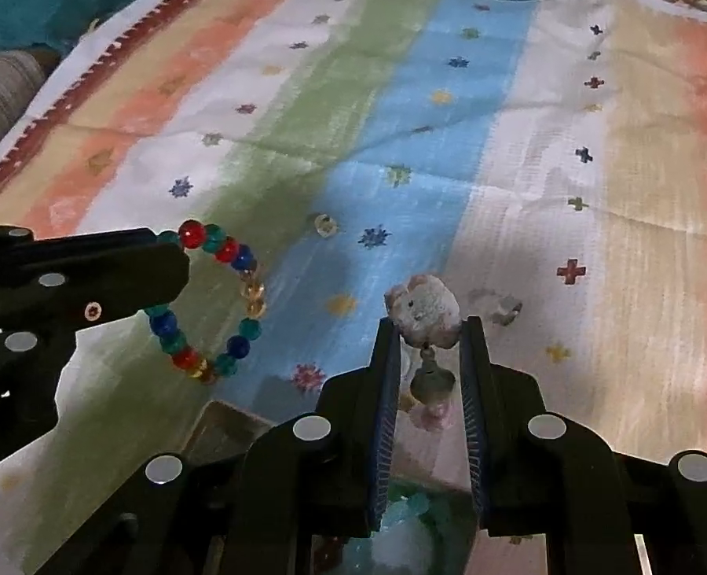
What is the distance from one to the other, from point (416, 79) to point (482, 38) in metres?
0.106

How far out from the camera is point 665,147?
345mm

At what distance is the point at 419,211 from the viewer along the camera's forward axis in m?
0.355

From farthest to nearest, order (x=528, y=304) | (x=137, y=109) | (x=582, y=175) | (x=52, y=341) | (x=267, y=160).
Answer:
(x=137, y=109)
(x=267, y=160)
(x=582, y=175)
(x=528, y=304)
(x=52, y=341)

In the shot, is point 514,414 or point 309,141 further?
point 309,141

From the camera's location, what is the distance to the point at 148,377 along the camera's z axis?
1.020 ft

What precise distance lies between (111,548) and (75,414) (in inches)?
11.70

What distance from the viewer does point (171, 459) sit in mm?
77

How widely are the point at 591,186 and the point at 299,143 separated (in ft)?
0.833

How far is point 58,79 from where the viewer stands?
1.893 ft

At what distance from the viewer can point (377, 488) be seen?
78mm

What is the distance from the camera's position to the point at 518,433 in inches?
3.15

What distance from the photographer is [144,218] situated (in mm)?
397

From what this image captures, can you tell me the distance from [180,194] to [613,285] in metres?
0.357

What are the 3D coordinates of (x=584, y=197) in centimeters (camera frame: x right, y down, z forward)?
(17.4, -6.6, 33.2)

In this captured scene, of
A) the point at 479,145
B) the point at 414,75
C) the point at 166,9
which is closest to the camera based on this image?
the point at 479,145

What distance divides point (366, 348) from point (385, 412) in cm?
21.4

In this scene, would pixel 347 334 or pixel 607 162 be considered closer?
pixel 347 334

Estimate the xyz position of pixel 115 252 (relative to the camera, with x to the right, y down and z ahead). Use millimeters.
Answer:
(-66, -8, 122)

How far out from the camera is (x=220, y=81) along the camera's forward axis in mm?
499

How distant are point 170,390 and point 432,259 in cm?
20.1

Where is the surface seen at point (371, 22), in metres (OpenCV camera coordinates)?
(0.013, -0.314, 0.518)

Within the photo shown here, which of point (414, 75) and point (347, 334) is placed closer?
point (347, 334)
